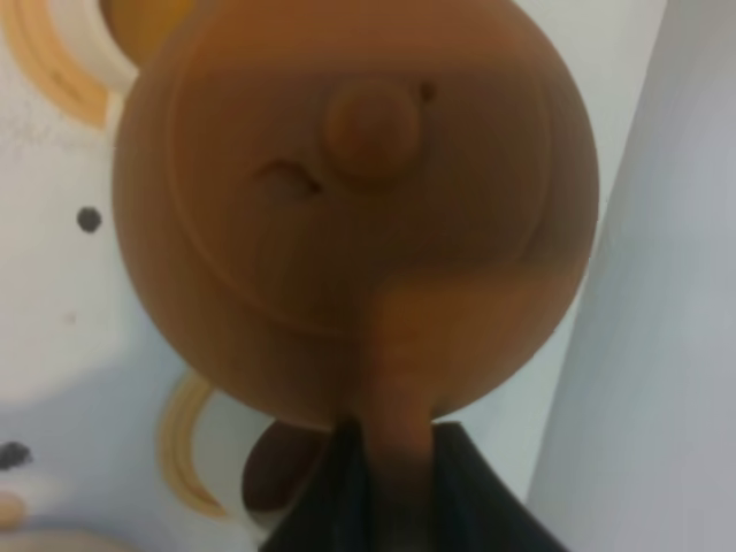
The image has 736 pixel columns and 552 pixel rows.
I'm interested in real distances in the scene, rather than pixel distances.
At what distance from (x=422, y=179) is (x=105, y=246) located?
14.2cm

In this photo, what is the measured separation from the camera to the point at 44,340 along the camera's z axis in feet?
0.716

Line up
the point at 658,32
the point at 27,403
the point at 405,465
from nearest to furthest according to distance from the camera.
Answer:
1. the point at 405,465
2. the point at 27,403
3. the point at 658,32

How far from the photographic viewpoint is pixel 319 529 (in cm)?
8.5

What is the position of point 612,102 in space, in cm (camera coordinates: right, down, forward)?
(12.2, -8.8, 35.7)

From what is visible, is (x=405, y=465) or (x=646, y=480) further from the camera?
(x=646, y=480)

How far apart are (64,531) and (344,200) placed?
7.15 inches

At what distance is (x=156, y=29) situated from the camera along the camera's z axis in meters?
0.209

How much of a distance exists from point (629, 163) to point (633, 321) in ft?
0.299

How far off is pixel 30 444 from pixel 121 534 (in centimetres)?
5.0

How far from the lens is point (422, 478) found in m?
0.101

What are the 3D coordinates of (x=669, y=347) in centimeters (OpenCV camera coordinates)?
(16.9, 4.0, 40.0)

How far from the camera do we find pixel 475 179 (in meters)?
0.117

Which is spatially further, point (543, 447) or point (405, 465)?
point (543, 447)

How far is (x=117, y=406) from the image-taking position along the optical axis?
0.782ft

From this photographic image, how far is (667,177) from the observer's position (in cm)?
38.7

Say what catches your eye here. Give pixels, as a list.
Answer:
- teapot handle [391, 384]

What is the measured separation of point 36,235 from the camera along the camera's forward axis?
209 millimetres
